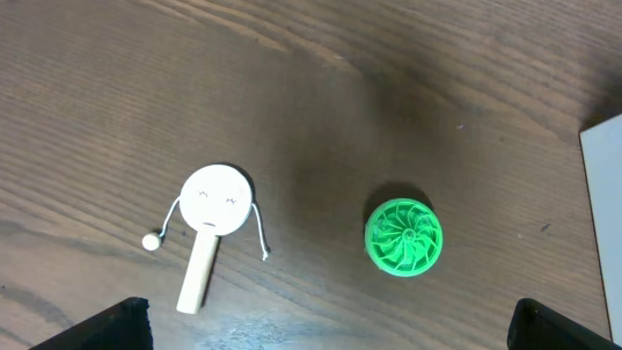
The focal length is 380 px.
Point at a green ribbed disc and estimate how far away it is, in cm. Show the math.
Location: (403, 225)
Endpoints: (376, 210), (431, 265)
Apparent span = √((431 − 376)² + (265 − 210)²) = 78 px
Real span ≈ 5.1 cm
Distance from the camera = focal length × real span ÷ apparent span = 380 × 5.1 ÷ 78 = 24.8 cm
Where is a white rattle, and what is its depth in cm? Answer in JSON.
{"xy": [218, 203], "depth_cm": 26.4}
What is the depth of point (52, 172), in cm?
27.4
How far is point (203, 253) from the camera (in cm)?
25.7
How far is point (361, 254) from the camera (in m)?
0.271
